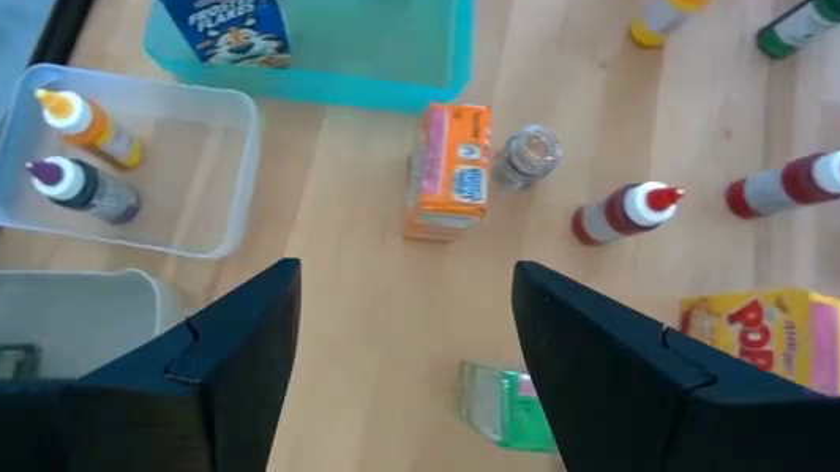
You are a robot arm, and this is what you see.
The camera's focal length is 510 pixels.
Only counting the approach direction, the orange carton at (450,158) is forward of the fingertip plane by 0.200 m.
The arm's lateral step to align the jaws with the orange carton at (450,158) is 0.045 m right.
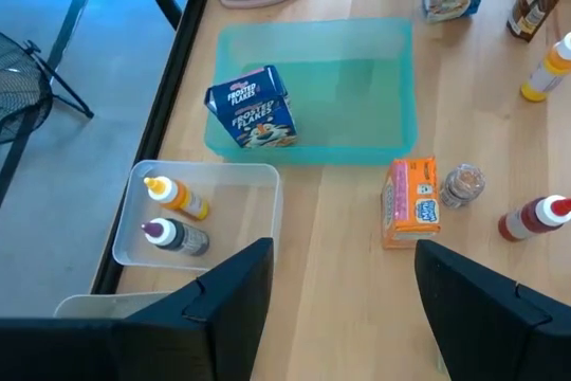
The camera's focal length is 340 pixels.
Only counting the approach direction, the orange carton at (410,223) is forward of the fingertip plane by 0.180 m.
The arm's lateral step to align the jaws with the red bottle at (547,212) is 0.212 m right.
